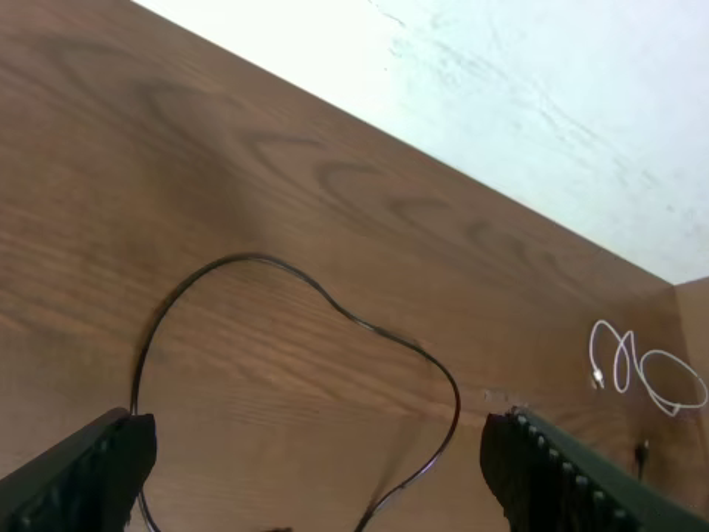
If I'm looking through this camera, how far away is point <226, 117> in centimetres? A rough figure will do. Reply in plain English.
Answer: About 50 centimetres from the camera.
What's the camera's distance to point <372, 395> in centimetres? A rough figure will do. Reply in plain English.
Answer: Its depth is about 50 centimetres.
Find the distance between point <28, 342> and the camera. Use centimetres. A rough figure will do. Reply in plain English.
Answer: Roughly 34 centimetres from the viewpoint.
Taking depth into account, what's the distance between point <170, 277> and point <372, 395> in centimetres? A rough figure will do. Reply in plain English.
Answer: 24 centimetres
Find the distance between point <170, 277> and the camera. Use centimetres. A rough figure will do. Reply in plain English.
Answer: About 42 centimetres.
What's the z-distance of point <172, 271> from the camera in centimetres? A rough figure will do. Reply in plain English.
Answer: I'd estimate 42 centimetres.
